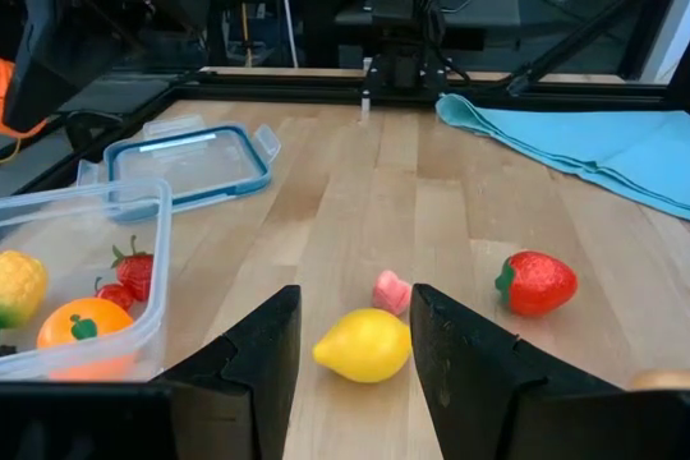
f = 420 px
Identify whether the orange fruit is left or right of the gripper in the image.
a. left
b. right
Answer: a
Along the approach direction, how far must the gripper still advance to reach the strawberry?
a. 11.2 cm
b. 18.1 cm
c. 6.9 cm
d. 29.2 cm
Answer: b
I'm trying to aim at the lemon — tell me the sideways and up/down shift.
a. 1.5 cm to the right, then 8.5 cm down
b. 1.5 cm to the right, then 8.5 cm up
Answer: a
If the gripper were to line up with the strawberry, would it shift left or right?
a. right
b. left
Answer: b
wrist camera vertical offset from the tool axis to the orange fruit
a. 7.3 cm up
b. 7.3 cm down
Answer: b
